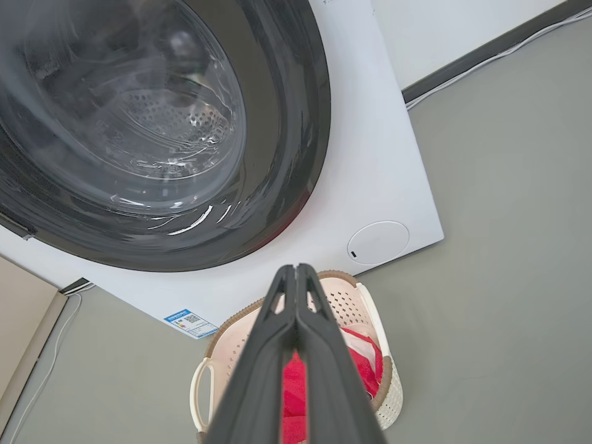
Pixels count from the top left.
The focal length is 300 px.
Q1. Work out how far the spot at pixel (526, 330) is from the camera's viewpoint. In centimeters, please. Just the number.
A1. 42.2

Q2. What's the distance to the spot at pixel (510, 113) from the camera position, in centimeters? Just the number.
A2. 65.8

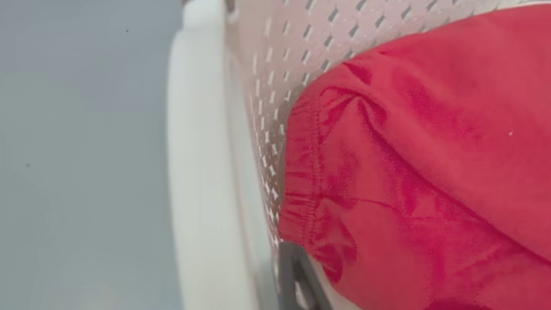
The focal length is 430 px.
Q3. Work out how far the spot at pixel (484, 110) is from the camera's viewpoint. In centimeters, please. Just the number.
A3. 14.7

Q4. What's the distance to the spot at pixel (314, 126) from the camera position, in centimeters? Just the number.
A4. 15.8

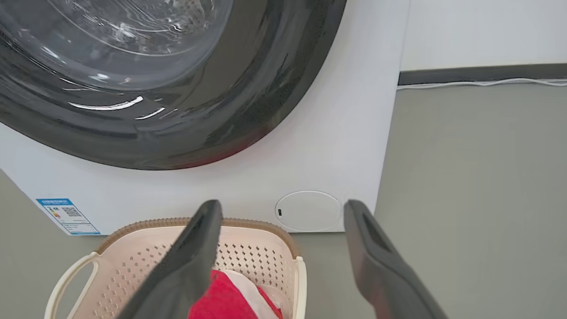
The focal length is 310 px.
Q5. Work out how far the spot at pixel (238, 132) is from the camera's viewpoint. In centimeters, please. Just the number.
A5. 35.2

Q6. What's the distance to the spot at pixel (449, 82) from the camera position, in centimeters? Just the number.
A6. 82.1

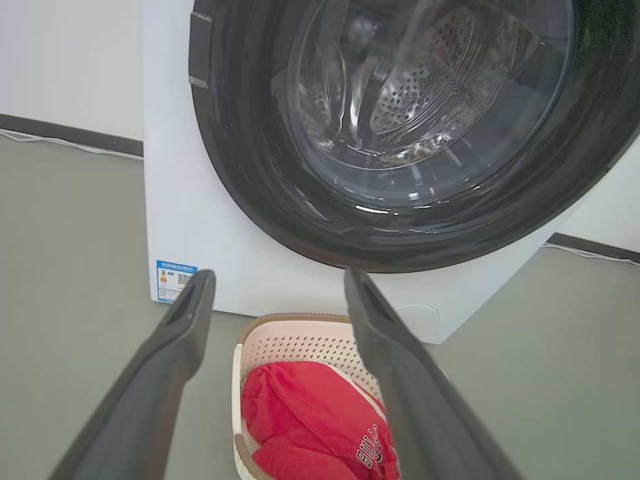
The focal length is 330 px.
Q7. Work out how far the spot at pixel (526, 235) is from the camera's viewpoint. In centimeters, please. Just the number.
A7. 46.8

Q8. What's the distance to the spot at pixel (123, 333) from the camera position, in centimeters? Just the number.
A8. 53.5

